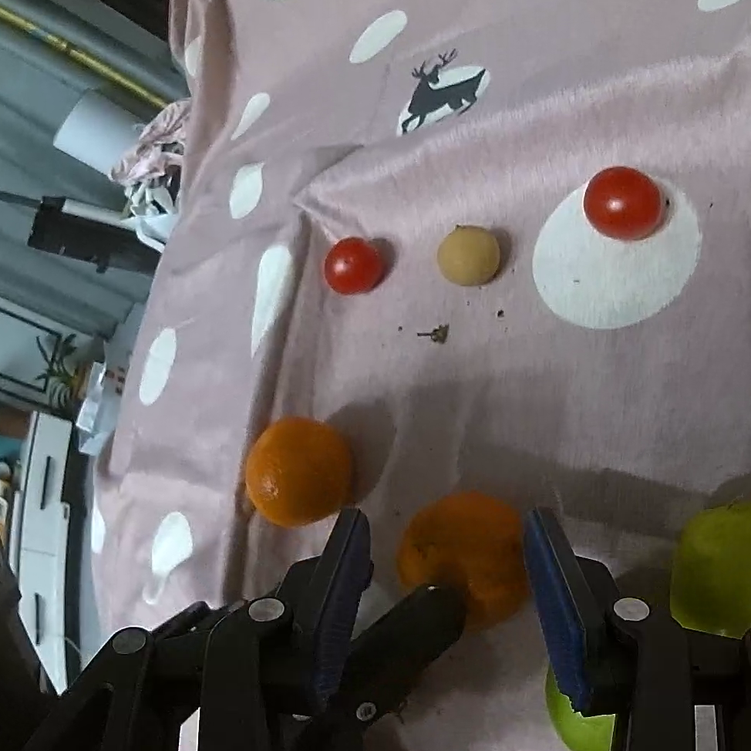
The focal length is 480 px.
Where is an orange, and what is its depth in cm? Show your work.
Pixel: (300, 466)
Opposite edges: (298, 417), (298, 526)
Size in pixels = 526 - 417 = 109 px
Actual size: about 4.3 cm
Distance = focal length * actual size / size in pixels = 480 * 4.3 / 109 = 18.9 cm
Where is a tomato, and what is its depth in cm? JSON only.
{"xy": [625, 204], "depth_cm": 14.3}
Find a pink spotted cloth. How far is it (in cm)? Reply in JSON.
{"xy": [317, 13], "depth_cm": 36.4}
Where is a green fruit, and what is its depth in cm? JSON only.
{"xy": [737, 577], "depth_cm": 8.4}
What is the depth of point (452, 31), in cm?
27.2
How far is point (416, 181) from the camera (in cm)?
20.7
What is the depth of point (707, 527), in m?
0.095
